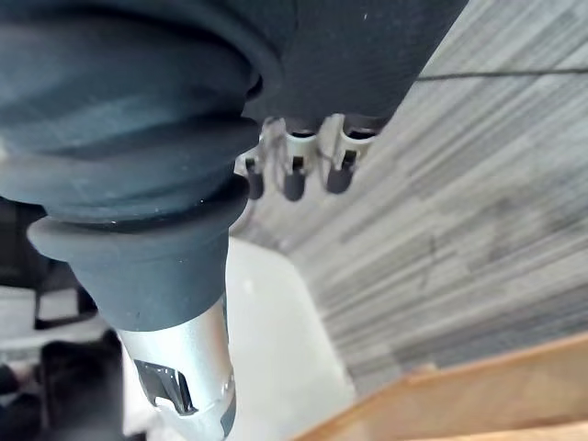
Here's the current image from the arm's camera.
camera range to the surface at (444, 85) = 53.7 cm
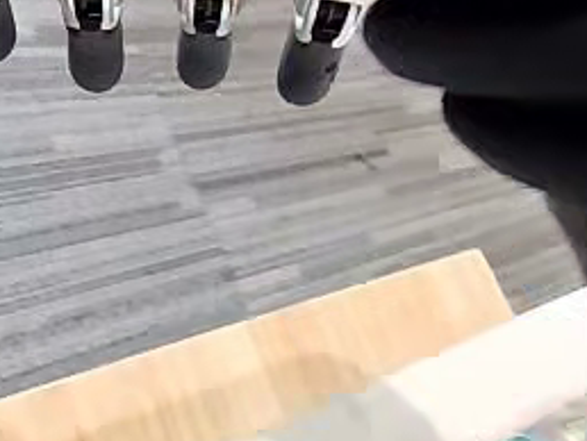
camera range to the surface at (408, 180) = 96.5 cm
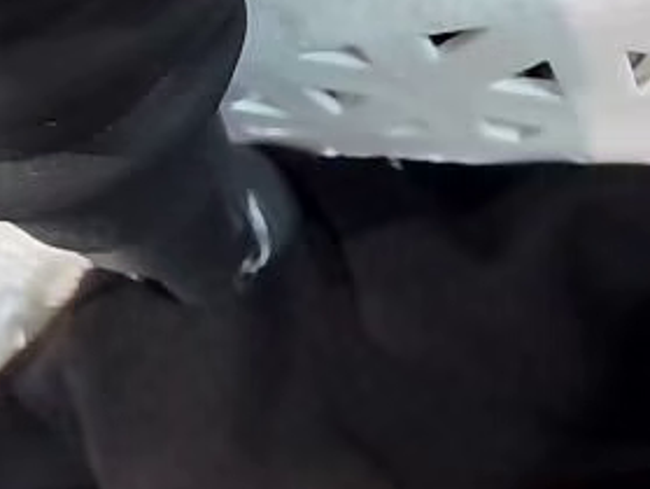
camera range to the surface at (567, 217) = 10.9 cm
